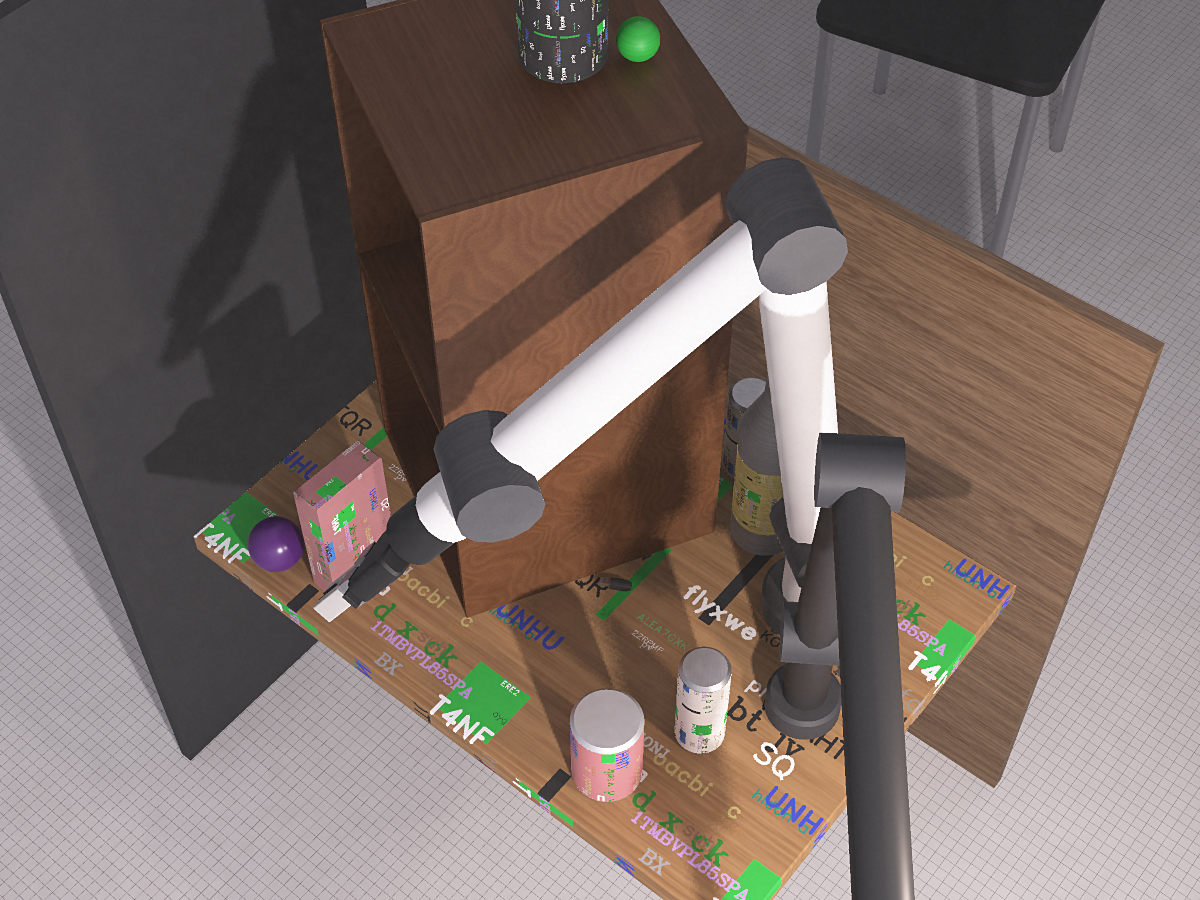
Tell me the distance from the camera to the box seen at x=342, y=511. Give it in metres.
roughly 1.87 m
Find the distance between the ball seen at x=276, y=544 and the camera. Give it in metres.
roughly 1.94 m
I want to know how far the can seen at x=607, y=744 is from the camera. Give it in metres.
roughly 1.73 m
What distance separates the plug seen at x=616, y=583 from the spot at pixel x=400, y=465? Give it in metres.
roughly 0.31 m
